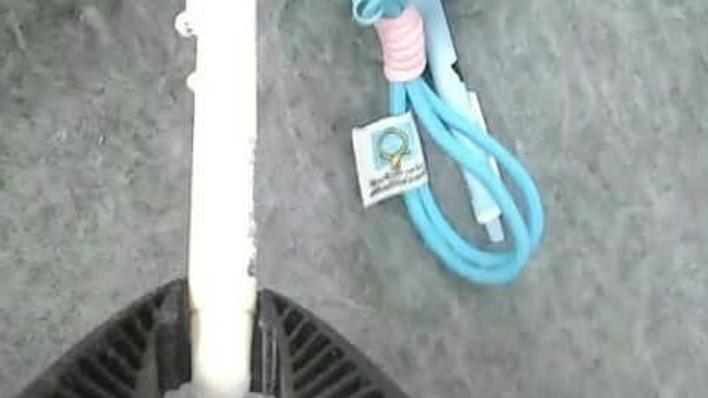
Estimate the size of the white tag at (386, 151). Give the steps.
Real span: about 2.9 cm
Opposite edges: (380, 120), (396, 194)
Apparent span = sqrt((396 - 380)^2 + (194 - 120)^2) = 76 px
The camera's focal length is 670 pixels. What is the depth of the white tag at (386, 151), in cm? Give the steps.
Depth = focal length * real span / apparent span = 670 * 2.9 / 76 = 25.6 cm
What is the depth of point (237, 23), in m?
0.14
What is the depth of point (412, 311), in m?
0.26
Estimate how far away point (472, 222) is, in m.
0.27
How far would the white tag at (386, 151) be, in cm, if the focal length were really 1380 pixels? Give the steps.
Depth = focal length * real span / apparent span = 1380 * 2.9 / 76 = 52.7 cm
